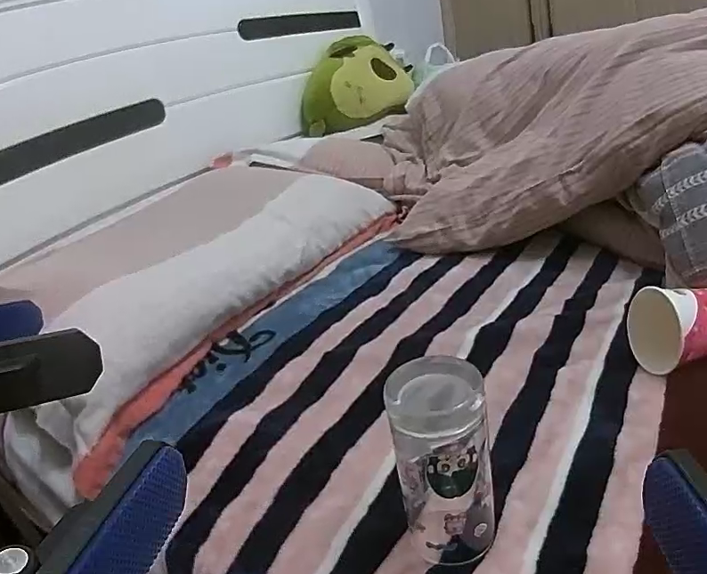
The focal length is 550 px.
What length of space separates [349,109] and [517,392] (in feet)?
3.307

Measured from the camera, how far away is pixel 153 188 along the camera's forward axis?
1030mm

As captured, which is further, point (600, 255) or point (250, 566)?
point (600, 255)

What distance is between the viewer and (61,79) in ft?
2.742

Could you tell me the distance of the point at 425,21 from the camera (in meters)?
2.119

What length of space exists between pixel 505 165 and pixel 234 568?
63.2 cm

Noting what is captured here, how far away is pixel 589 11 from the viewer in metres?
1.868

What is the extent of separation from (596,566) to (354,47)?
1.393 meters

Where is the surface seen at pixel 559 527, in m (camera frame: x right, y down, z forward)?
(0.140, 0.168, 0.334)

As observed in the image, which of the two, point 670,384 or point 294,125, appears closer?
point 670,384

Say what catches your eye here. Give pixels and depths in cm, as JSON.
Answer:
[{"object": "white headboard", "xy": [117, 87], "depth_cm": 93.5}, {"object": "paper cup", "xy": [691, 323], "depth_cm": 41.0}]

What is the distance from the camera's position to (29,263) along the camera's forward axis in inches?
29.57

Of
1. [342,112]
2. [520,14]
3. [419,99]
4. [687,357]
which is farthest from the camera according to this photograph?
[520,14]

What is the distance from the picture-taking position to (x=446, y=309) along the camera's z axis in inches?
25.15

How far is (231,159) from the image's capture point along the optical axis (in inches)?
42.86

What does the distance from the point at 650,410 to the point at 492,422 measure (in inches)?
5.44

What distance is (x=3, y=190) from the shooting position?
2.516 ft

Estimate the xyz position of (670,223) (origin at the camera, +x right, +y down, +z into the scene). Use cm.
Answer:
(36.8, -7.6, 56.0)
